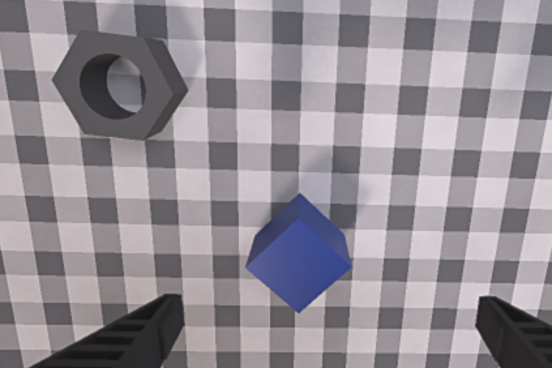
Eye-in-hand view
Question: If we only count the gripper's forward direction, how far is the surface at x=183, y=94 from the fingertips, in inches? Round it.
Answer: approximately 3 in

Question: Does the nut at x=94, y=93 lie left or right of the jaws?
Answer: left

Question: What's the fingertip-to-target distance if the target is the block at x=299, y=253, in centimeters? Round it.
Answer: approximately 5 cm

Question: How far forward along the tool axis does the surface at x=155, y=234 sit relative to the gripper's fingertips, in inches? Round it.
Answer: approximately 3 in

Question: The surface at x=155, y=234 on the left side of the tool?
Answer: yes

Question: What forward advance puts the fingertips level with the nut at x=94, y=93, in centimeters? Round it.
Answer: approximately 6 cm

